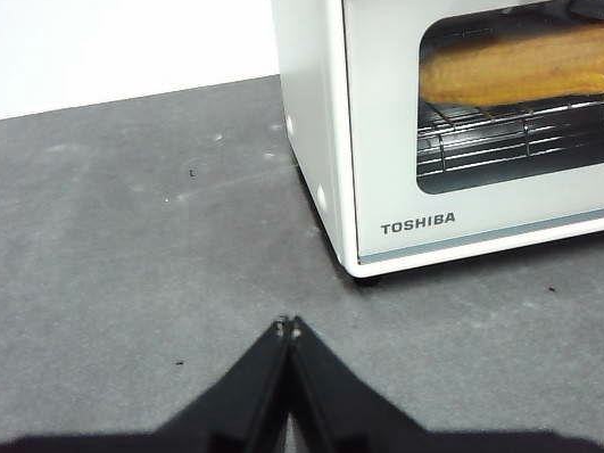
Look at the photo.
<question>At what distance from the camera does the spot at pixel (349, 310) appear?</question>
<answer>303 mm</answer>
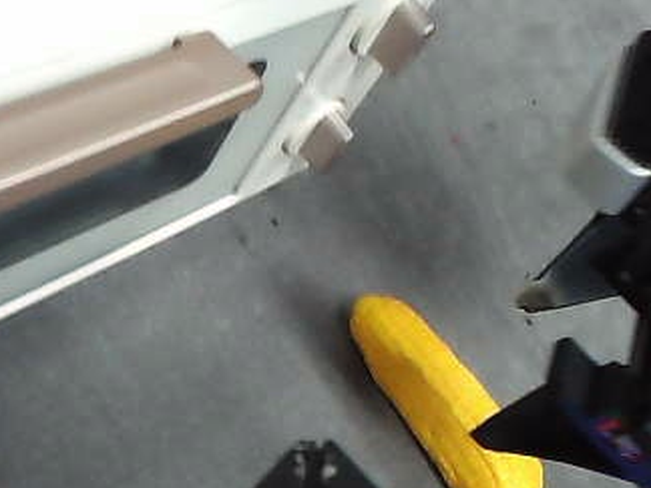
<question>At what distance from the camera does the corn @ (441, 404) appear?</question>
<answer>445 mm</answer>
